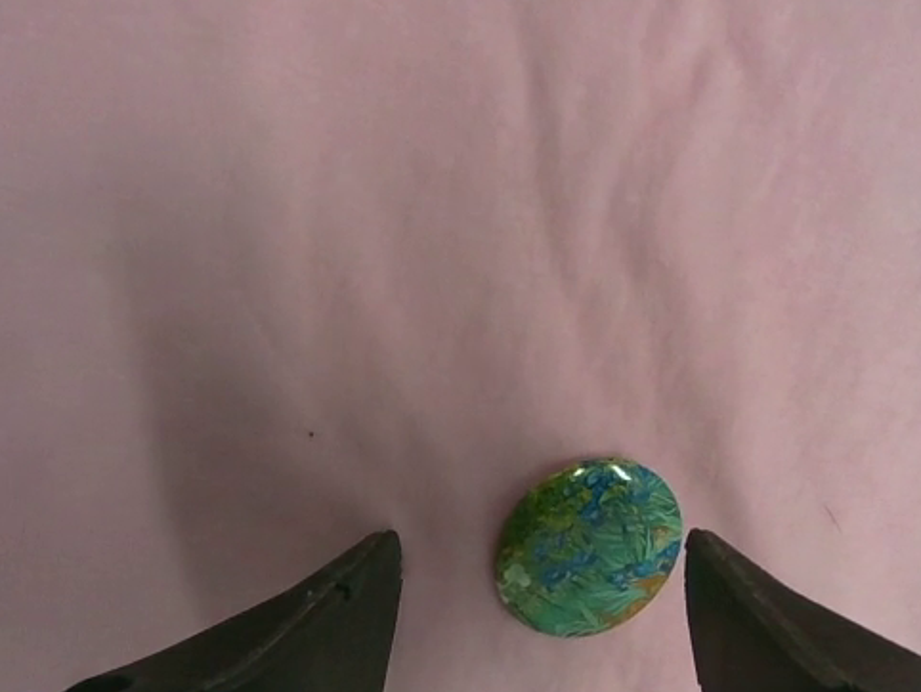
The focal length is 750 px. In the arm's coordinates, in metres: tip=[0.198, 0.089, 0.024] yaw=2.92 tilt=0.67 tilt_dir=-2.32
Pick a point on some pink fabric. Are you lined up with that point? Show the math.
Pink fabric: at (306, 264)
Spot straight below the gripper: (528, 533)
Offset right in the image ≈ -0.038 m
Offset up in the image ≈ 0.055 m
Image right, in the arm's axes = (cos(yaw), sin(yaw)) = (cos(2.92), sin(2.92)) = (-0.976, 0.220)
Image up, in the arm's axes = (-sin(yaw), cos(yaw)) = (-0.220, -0.976)
Move = offset right × image right + offset up × image up = -0.038 × (-0.976, 0.220) + 0.055 × (-0.220, -0.976) = (0.025, -0.062) m
Target = tip + move = (0.198, 0.089) + (0.025, -0.062) = (0.223, 0.027) m
Distance to move = √(0.025² + (-0.062)²) = 0.067 m
Lined up (within 0.02 m)? 0.067 ≥ 0.02, so no
